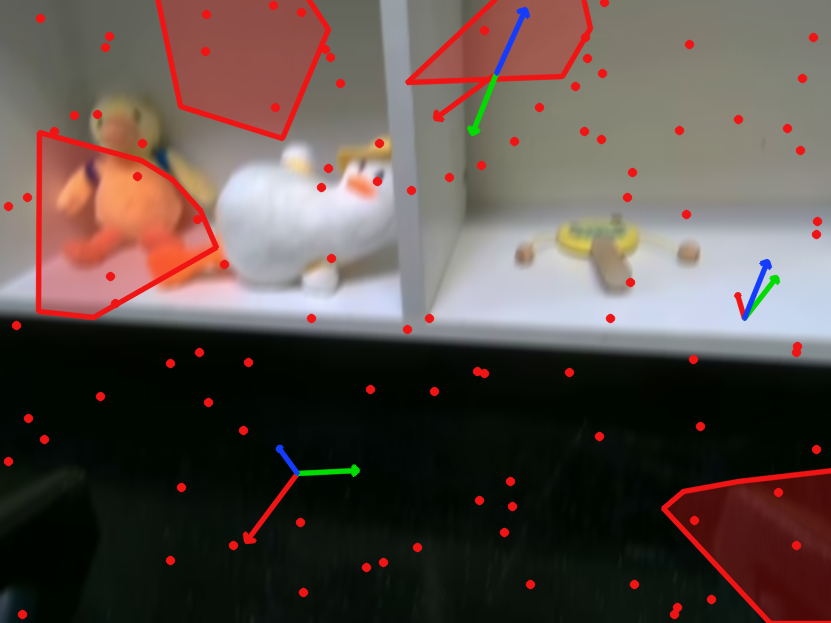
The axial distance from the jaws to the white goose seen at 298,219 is 25.2 cm.
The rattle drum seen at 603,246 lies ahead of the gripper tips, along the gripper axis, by 26.5 cm.
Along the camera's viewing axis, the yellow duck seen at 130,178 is 45.0 cm out.
